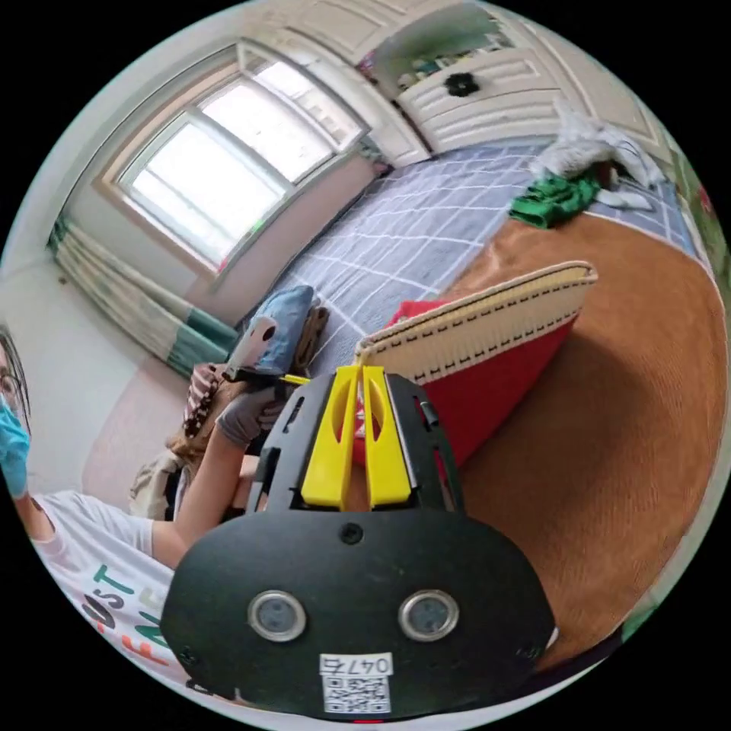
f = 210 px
The point at <328, 201> sits 158.8 cm from the camera.
In the real scene, the point at <406, 210> and the point at <328, 201> are separated by 113.4 cm, point to point.
The camera sees the point at <525, 473> at a depth of 23.1 cm.
